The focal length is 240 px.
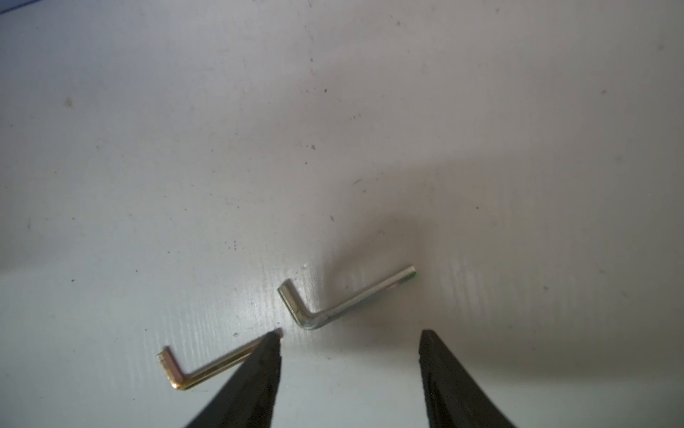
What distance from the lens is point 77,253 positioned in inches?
5.35

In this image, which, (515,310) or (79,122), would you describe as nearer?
(515,310)

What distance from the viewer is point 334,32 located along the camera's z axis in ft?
0.363

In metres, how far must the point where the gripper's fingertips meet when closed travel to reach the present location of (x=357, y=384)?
0.043

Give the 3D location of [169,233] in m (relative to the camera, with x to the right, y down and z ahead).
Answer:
(-0.096, 0.012, 0.128)

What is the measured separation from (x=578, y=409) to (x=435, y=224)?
0.333 feet

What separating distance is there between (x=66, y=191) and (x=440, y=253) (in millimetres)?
204

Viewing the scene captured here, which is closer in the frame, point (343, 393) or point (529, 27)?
point (529, 27)

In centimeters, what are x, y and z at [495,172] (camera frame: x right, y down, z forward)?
(6.4, -1.5, 10.6)

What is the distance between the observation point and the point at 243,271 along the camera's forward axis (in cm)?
12.4

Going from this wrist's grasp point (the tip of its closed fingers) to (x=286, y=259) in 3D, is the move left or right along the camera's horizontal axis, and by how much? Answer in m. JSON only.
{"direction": "left", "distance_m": 0.031}

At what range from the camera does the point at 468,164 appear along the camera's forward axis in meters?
0.107

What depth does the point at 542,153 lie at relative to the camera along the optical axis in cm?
10.4

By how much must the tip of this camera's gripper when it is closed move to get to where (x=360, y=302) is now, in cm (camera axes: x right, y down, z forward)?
(0.6, -0.7, 2.4)

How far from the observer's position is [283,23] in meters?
0.113

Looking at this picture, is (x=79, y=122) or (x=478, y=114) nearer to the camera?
(x=478, y=114)

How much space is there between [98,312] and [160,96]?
120mm

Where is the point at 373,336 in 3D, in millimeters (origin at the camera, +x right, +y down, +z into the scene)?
(12, 59, 119)

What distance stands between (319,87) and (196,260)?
105mm

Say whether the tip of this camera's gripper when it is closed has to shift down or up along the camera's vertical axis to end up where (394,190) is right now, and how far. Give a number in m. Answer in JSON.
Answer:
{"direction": "up", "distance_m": 0.059}

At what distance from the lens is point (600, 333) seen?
0.345ft

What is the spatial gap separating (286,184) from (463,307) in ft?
0.329

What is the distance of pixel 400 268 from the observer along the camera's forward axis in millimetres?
115

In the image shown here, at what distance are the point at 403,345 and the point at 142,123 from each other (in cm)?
17.1

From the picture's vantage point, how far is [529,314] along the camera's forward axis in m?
0.109
